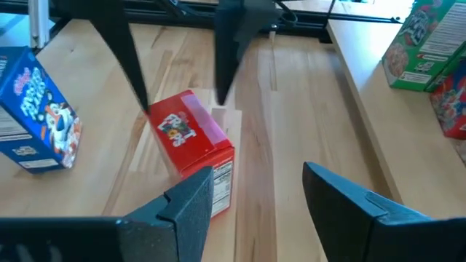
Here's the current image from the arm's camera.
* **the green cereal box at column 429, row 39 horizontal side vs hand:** right
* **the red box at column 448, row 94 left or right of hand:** right
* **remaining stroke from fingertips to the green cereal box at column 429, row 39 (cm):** 20
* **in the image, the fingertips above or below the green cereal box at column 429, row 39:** below
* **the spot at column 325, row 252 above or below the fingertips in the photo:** below
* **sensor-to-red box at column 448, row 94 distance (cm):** 29
